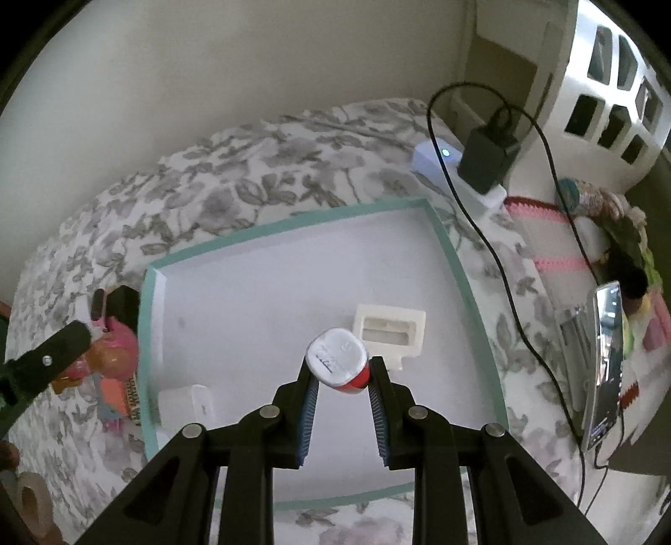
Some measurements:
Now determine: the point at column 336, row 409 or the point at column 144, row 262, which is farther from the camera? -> Looks like the point at column 144, row 262.
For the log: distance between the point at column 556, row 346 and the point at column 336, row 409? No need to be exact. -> They're about 22 centimetres apart.
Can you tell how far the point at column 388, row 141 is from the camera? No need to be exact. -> I'd say 30 centimetres.
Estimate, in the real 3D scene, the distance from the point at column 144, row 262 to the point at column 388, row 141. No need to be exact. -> Close to 35 centimetres.
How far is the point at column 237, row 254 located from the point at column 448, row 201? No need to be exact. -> roughly 23 centimetres
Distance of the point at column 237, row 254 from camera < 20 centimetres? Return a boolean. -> false
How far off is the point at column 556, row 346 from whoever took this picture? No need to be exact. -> Approximately 19 centimetres.
